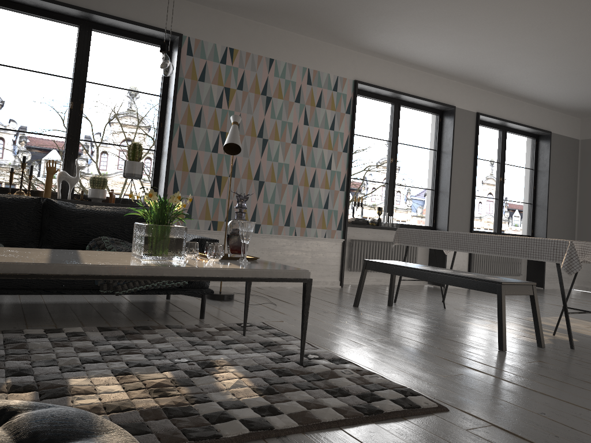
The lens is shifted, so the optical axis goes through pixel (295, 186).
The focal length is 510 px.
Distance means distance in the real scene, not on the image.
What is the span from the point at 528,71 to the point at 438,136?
58.0 inches

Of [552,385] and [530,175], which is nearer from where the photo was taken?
[552,385]

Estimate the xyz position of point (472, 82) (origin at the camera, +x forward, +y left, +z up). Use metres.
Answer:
(7.46, -2.59, 1.52)

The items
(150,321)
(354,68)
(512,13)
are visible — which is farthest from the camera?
(354,68)

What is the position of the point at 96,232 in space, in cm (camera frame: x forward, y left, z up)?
(380, 148, -34)

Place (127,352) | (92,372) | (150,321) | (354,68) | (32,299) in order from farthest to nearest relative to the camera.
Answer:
(354,68) > (32,299) > (150,321) > (127,352) > (92,372)

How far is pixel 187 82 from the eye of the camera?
212 inches

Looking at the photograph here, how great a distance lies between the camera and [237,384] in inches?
87.8

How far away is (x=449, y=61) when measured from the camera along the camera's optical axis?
6.63m

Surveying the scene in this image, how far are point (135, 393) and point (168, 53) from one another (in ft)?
5.47

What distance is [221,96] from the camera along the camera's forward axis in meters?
5.59

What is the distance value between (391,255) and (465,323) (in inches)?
102

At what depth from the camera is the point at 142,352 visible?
265 centimetres

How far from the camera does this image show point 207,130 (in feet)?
18.0

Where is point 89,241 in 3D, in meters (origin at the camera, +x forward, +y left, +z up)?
(3.79, 1.53, -0.41)

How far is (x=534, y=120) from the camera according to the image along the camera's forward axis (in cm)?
839

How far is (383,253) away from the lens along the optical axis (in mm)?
6986

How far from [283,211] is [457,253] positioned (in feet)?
9.74

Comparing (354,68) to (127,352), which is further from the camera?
(354,68)

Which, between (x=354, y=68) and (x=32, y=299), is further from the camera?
(x=354, y=68)

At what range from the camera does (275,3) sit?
531cm

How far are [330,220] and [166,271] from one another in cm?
415

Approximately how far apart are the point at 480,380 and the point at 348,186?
3863 mm
